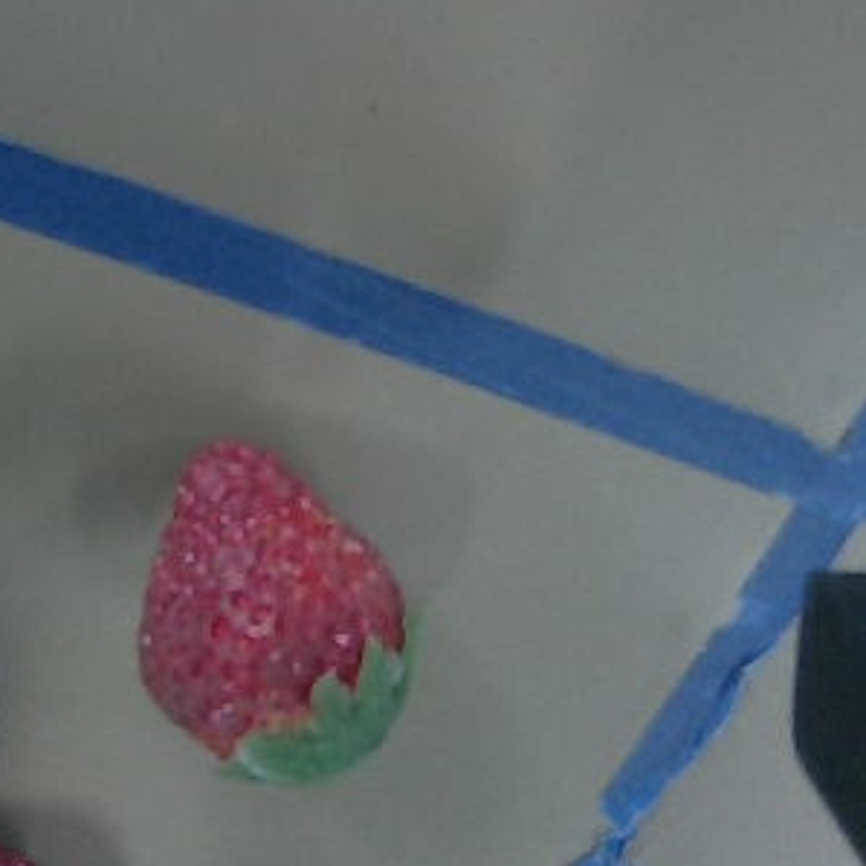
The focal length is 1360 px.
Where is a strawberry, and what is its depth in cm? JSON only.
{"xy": [270, 638], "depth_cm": 14.7}
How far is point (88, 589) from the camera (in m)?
0.174
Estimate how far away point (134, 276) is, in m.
0.157
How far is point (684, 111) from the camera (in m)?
0.154
